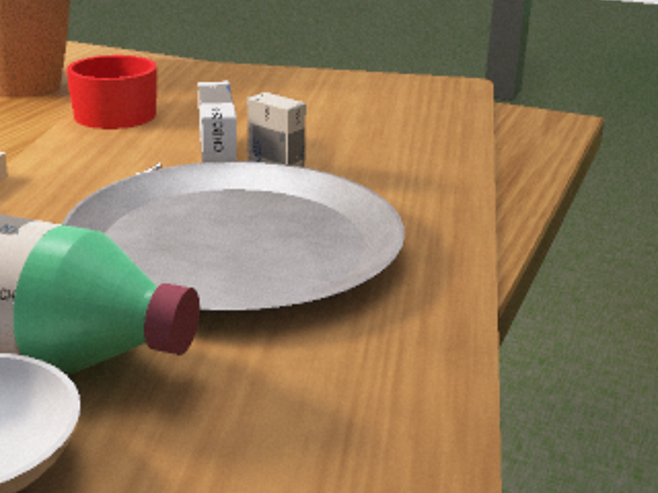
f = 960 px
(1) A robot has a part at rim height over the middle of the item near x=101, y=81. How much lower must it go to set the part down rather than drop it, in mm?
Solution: about 37 millimeters
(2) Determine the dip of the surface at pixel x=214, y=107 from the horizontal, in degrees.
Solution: about 1°
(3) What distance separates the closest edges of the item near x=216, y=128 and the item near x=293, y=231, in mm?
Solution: about 6 millimeters
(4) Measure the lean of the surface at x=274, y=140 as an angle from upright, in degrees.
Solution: about 0°
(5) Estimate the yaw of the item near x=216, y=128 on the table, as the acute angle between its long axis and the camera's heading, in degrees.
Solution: about 10°
